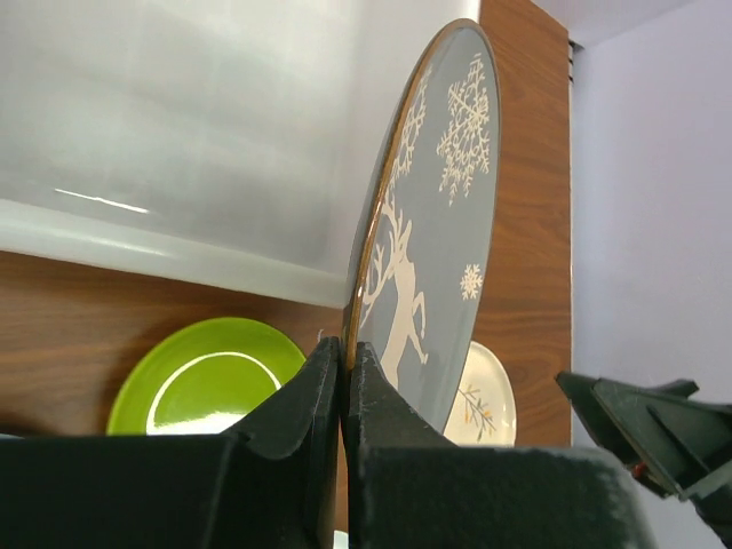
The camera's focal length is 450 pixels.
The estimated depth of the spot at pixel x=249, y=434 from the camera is 7 cm.
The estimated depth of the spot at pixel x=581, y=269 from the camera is 71 cm.
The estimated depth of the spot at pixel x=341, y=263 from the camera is 40 cm.
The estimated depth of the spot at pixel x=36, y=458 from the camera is 3 cm.
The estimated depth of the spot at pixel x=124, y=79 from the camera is 30 cm.
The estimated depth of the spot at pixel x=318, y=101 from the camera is 39 cm.
